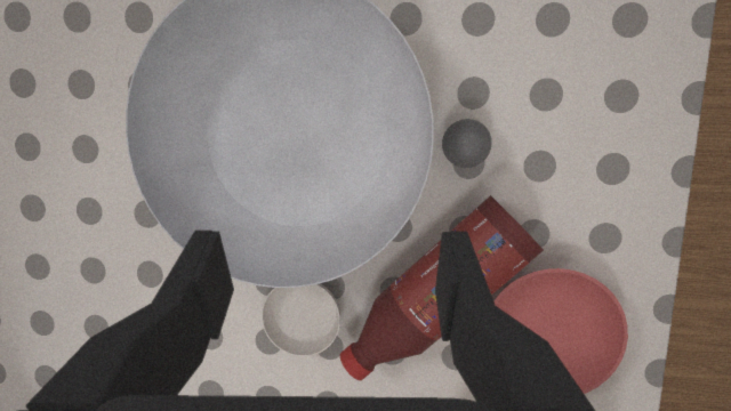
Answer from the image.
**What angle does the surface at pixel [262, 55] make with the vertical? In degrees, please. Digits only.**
90

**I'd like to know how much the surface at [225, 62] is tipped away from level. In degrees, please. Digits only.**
37

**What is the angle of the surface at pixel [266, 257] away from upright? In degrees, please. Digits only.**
35

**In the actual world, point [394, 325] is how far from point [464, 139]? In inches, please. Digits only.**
6

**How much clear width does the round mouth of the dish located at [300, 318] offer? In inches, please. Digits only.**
3

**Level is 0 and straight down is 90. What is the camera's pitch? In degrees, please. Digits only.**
79

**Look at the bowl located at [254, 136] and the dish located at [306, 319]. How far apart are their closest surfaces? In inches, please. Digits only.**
1

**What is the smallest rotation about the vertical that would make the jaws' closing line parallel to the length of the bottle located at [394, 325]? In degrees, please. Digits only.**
44

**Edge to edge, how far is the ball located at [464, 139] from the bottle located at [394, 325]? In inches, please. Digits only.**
1

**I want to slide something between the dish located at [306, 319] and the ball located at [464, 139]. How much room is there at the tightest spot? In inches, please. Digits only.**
6

